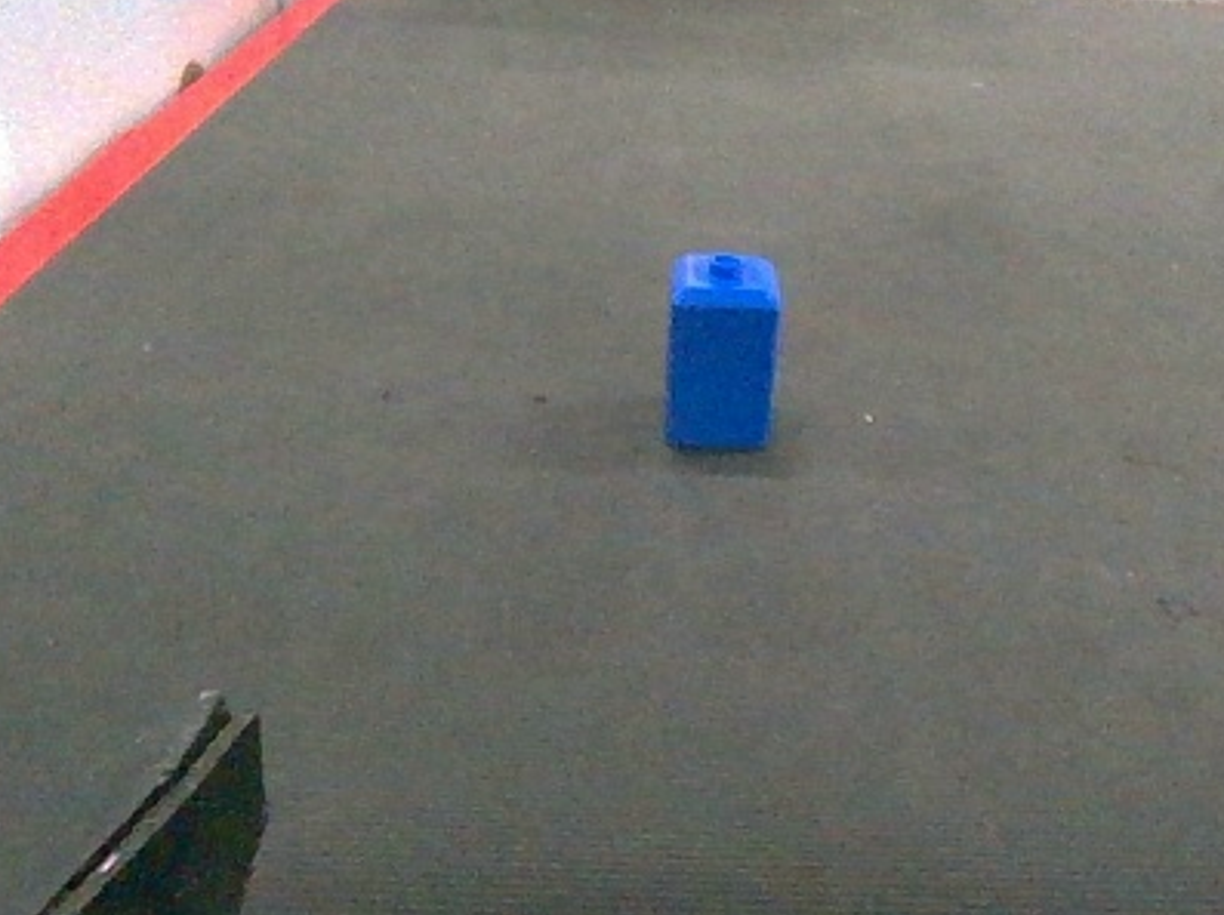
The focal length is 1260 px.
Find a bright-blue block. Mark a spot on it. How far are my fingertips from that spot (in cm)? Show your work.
Where the fingertips would meet: pixel (782, 717), depth ≈ 10.0 cm
Bright-blue block: pixel (716, 374), depth ≈ 52.9 cm
Forward = object depth - fingertip depth = 52.9 - 10.0 = 42.9 cm
Right of the fingertips ≈ 1.0 cm
Down from the fingertips ≈ -4.8 cm
Distance = √(forward² + right² + down²) = √(42.9² + 1.0² + (-4.8)²) = 43.2 cm
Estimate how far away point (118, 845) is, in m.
0.09
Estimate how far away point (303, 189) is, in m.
0.81
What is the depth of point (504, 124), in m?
0.96
